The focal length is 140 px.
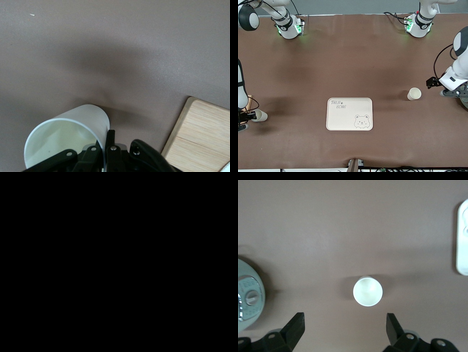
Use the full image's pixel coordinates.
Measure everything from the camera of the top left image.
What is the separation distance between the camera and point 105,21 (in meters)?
0.171

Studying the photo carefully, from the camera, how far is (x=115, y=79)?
0.182 m

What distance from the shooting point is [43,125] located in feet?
0.405

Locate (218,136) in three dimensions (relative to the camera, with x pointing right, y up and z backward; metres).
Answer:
(0.124, -0.060, -0.165)

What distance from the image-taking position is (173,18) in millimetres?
162

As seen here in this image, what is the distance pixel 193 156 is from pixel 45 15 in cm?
26.1

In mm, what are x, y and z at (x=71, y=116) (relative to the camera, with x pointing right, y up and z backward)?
(-39, -27, -123)

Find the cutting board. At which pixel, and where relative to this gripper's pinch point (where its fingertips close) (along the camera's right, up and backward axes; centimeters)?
(201, 137), offset (11.5, -0.3, -0.4)

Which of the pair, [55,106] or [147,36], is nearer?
[147,36]

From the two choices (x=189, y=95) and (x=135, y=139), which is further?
(x=189, y=95)

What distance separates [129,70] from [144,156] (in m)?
0.104

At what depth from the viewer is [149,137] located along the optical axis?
0.626ft

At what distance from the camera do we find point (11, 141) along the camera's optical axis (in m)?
0.217

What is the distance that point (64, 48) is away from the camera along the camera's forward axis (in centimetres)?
18.2

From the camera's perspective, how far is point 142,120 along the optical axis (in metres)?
0.188

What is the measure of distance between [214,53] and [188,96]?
5.8 cm

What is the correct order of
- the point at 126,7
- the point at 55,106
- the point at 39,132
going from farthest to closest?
the point at 55,106 → the point at 126,7 → the point at 39,132
